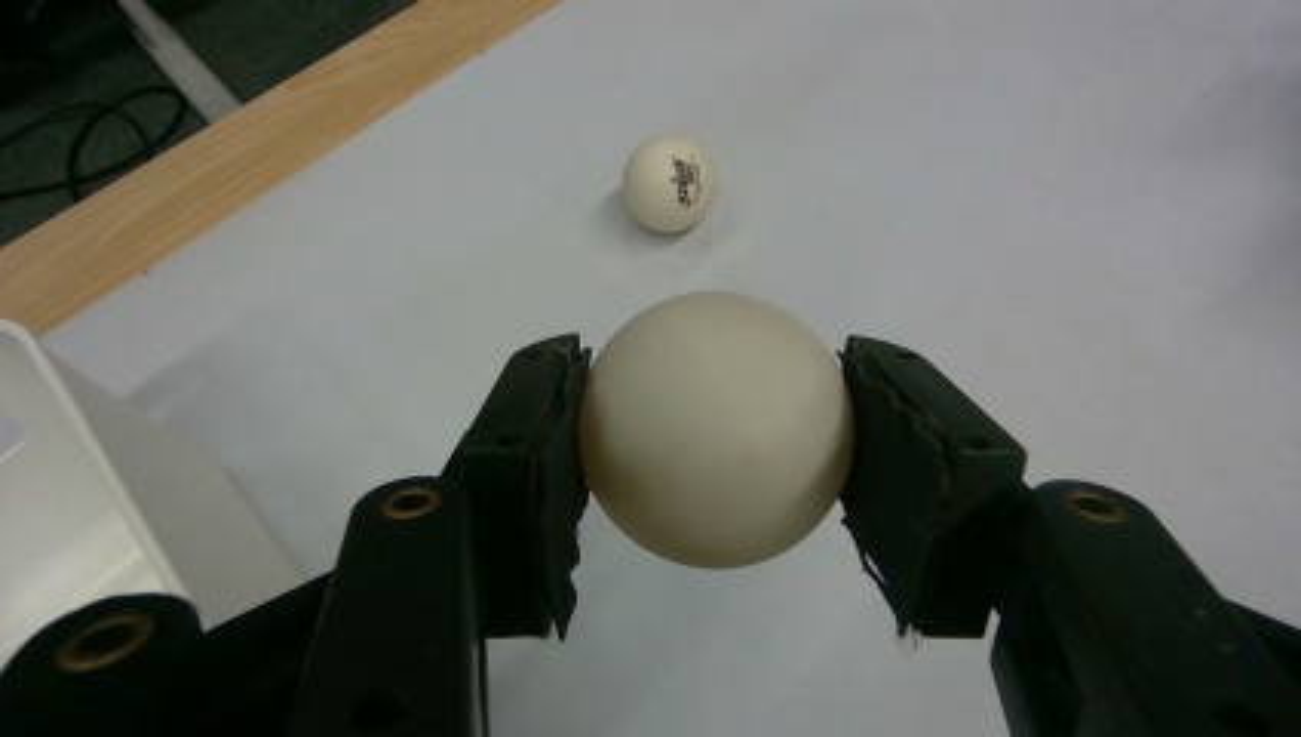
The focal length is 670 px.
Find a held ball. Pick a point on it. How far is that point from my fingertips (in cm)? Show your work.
Where the fingertips would meet: pixel (707, 413), depth ≈ 11.4 cm
Held ball: pixel (713, 431), depth ≈ 8.4 cm
Ahead = object depth − fingertip depth = 8.4 − 11.4 = -3.0 cm
Right of the fingertips ≈ -0.2 cm
Down from the fingertips ≈ 0.0 cm
Total distance = √(ahead² + right² + down²) = √((-3.0)² + (-0.2)² + 0.0²) = 3.0 cm
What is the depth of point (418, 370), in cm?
27.2
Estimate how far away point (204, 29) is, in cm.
143.4
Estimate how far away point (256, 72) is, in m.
1.36
